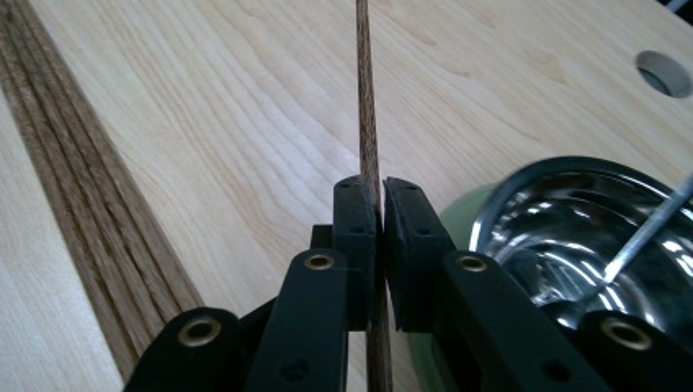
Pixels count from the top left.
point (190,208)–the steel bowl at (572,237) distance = 7.4 inches
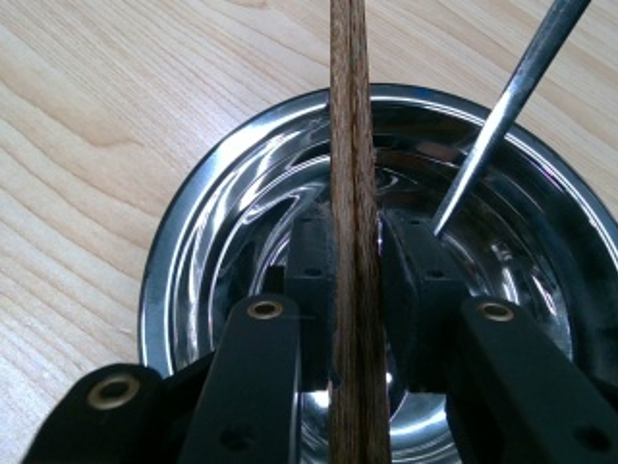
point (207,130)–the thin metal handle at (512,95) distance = 4.7 inches
